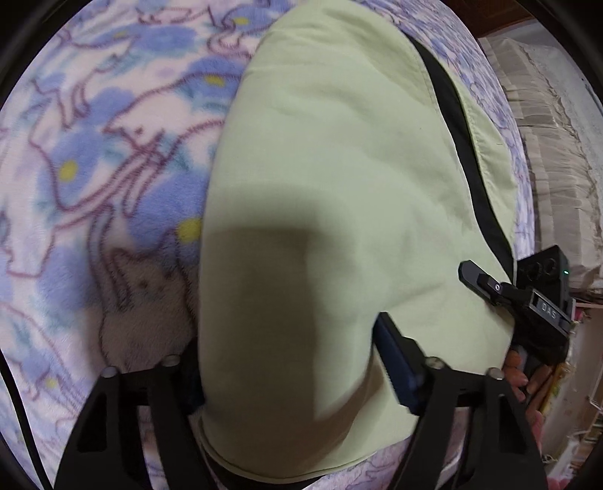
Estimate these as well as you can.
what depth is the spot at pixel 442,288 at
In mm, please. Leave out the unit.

144

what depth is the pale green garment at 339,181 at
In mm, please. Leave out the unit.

103

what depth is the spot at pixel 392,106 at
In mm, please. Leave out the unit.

116

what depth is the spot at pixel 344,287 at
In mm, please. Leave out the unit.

97

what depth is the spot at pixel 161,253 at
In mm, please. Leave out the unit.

97

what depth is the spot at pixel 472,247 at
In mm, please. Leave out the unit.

160

